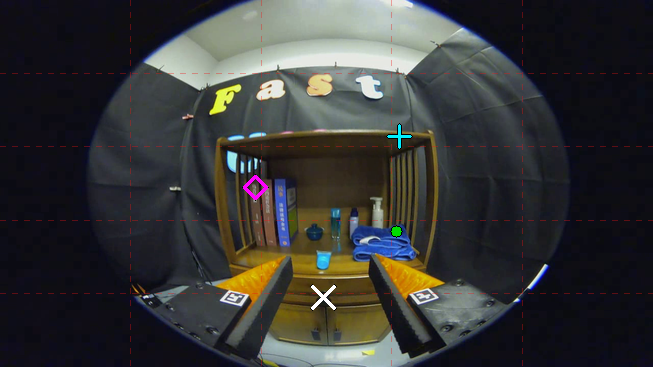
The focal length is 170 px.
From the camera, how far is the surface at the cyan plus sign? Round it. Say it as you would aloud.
Thirty-five centimetres
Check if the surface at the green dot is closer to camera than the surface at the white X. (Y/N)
N
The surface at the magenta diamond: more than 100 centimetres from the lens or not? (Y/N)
N
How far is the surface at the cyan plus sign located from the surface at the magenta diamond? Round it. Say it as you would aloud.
Forty-six centimetres
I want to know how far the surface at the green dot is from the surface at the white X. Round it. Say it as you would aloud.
Thirty-two centimetres
